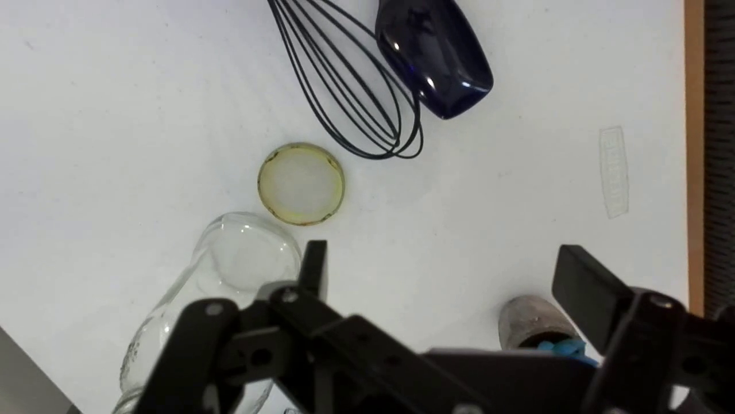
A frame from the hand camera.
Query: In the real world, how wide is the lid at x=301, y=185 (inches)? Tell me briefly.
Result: The span of the lid at x=301, y=185 from edge to edge is 2.6 inches.
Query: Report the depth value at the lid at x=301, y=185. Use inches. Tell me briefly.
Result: Looking through the camera, the lid at x=301, y=185 is about 13.0 inches away.
